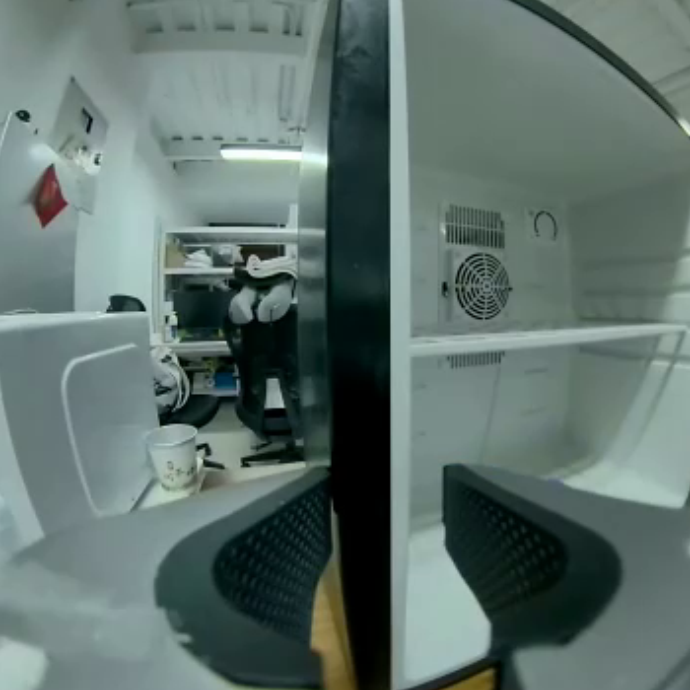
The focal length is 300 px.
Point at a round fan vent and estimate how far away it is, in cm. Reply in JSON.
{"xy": [478, 286], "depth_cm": 33.9}
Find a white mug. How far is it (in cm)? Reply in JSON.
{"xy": [178, 456], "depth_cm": 29.1}
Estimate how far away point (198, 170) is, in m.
2.96
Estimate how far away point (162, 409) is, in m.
1.36
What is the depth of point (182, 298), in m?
2.57
